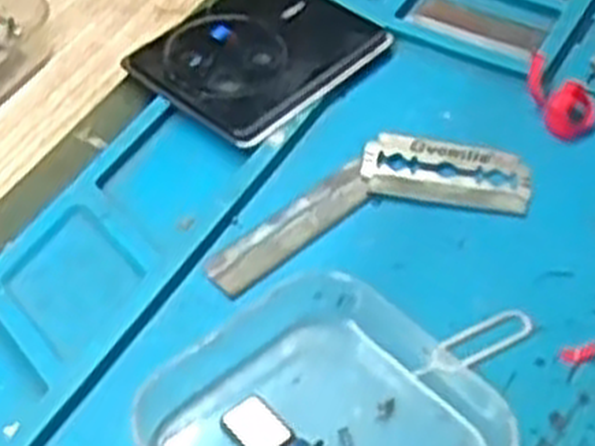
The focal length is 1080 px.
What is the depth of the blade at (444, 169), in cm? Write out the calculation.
Endpoints: (360, 160), (532, 186)
Physical size ≈ 4.5 cm
Apparent size = √((532 − 360)² + (186 − 160)²) = 174 px
Depth = focal length × physical size / apparent size = 1080 × 4.5 / 174 = 27.9 cm
